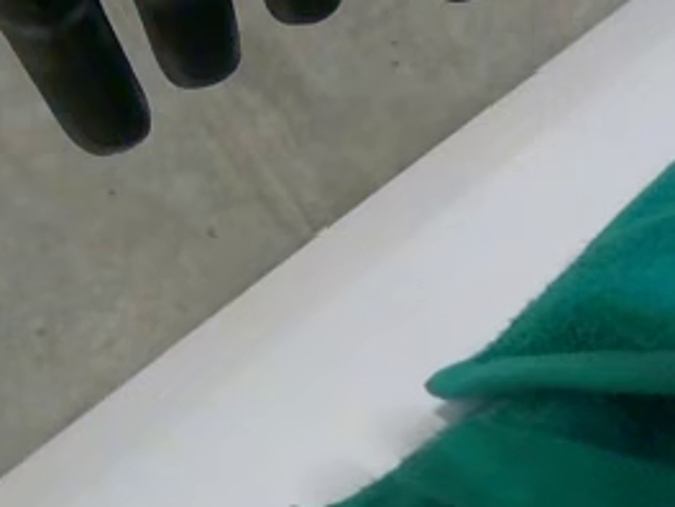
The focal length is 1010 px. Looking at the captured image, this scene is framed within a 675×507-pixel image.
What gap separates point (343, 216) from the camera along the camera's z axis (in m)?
0.632

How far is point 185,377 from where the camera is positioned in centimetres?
54.8

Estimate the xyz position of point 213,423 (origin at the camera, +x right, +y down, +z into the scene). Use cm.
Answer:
(-5.6, 8.0, 47.5)

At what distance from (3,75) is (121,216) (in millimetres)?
93

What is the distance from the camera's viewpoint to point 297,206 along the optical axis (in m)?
0.627

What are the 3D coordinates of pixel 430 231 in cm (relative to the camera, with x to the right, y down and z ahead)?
(5.0, -1.1, 53.3)

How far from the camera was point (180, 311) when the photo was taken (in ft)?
1.981

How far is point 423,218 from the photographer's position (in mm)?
557

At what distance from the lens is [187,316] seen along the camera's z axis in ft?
1.985

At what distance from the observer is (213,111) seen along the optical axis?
0.611 meters

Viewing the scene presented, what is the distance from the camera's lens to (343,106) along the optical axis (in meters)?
0.637

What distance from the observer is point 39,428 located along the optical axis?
579 mm

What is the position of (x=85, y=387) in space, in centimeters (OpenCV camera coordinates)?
(-13.9, 7.7, 58.7)
